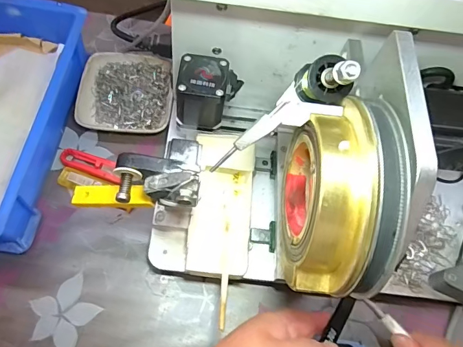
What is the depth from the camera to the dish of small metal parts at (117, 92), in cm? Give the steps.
Opposite edges: (76, 94), (172, 94)
Real size parallel to the image plane ≈ 10.4 cm
Apparent size = 172 - 76 = 96 px
Focal length ≈ 400 px
Depth = focal length × real size / apparent size = 400 × 10.4 / 96 = 43.3 cm
